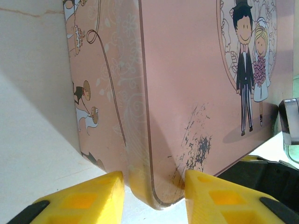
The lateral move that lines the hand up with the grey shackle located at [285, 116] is 12 cm to the right.
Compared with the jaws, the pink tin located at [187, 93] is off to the right.
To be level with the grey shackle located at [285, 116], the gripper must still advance 8 cm.
